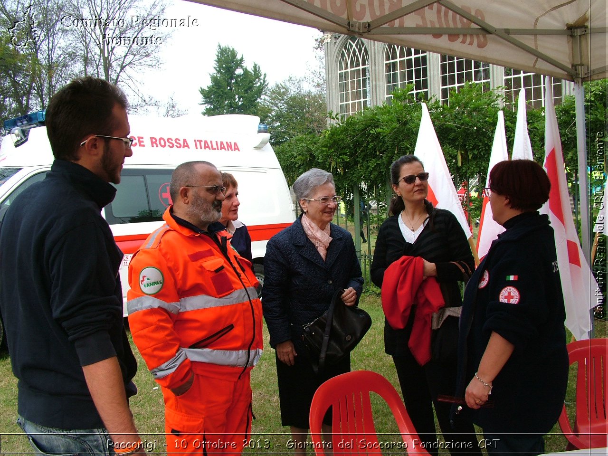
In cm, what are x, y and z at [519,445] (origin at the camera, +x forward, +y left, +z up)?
(196, -93, -94)

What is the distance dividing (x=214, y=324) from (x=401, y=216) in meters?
1.50

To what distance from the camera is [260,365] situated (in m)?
5.08

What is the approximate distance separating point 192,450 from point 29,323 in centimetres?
97

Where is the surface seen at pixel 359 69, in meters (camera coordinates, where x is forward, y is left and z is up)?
(27.98, -3.45, 9.79)

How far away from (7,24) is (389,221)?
1440 centimetres

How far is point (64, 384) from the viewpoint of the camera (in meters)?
1.44

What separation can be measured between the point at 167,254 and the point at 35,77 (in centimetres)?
1367

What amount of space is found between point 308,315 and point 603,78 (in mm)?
2905

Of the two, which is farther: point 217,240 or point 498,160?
point 498,160

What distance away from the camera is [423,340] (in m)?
2.68

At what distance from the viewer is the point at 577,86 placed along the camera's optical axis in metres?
3.54

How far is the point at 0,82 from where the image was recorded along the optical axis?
12.9 metres

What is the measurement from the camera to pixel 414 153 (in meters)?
5.62

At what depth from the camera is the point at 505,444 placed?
2.00m

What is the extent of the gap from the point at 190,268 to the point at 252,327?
17.2 inches

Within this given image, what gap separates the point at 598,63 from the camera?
343 cm

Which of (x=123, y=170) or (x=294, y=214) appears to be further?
(x=294, y=214)

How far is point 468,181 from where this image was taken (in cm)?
653

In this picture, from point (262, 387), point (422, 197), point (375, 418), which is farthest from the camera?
point (262, 387)

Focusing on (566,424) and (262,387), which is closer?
(566,424)

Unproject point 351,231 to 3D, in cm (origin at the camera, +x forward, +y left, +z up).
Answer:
(1038, -108, -8)

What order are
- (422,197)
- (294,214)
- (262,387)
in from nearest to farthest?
1. (422,197)
2. (262,387)
3. (294,214)
